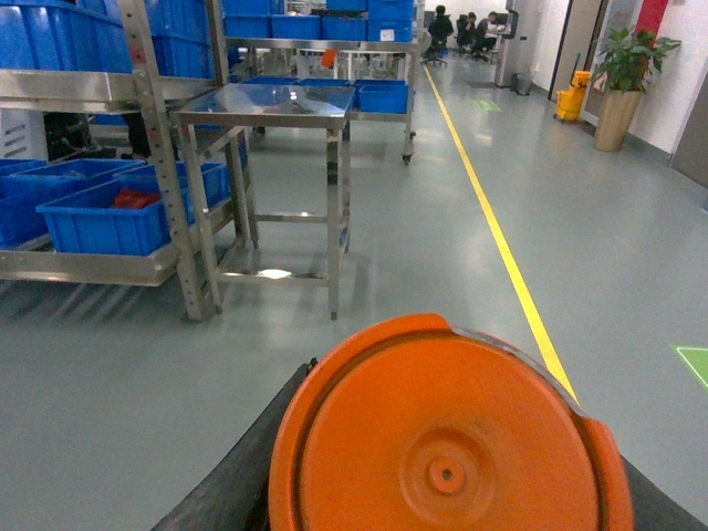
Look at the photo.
| distant one of point <104, 186>, the orange cap located at <448, 437> | Point <104, 186> |
| Euclidean point <155, 253>–the orange cap located at <448, 437> | 157 centimetres |
| which farther point <434, 505> vs point <160, 50> | Point <160, 50> |
